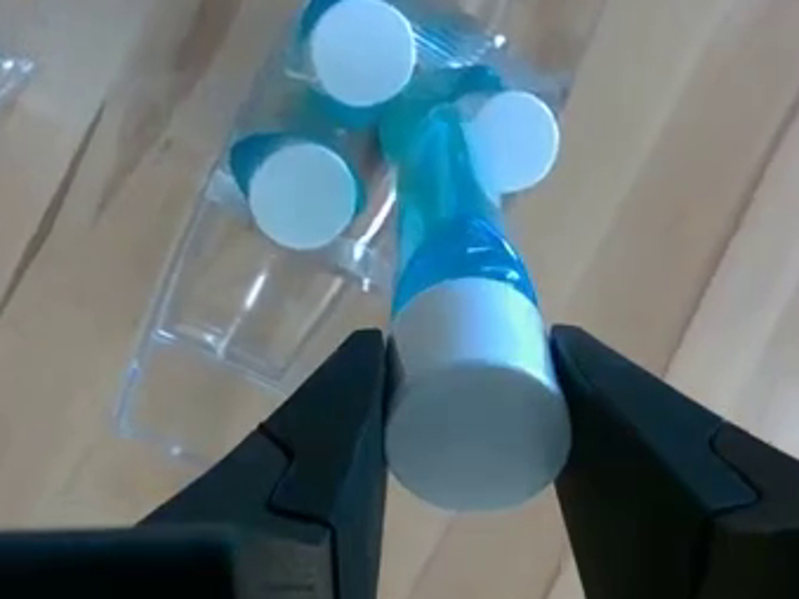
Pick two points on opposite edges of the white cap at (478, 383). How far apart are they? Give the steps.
Physical size ≈ 2.8 cm
Opposite edges: (478, 279), (478, 508)
Apparent size = 508 - 279 = 229 px
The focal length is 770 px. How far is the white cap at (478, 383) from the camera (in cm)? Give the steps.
Depth = focal length × physical size / apparent size = 770 × 2.8 / 229 = 9.4 cm
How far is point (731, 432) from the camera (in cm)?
7.4
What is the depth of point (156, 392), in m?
0.26
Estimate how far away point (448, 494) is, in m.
0.09
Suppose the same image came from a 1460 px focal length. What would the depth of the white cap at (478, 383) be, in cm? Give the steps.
Depth = focal length × physical size / apparent size = 1460 × 2.8 / 229 = 17.9 cm
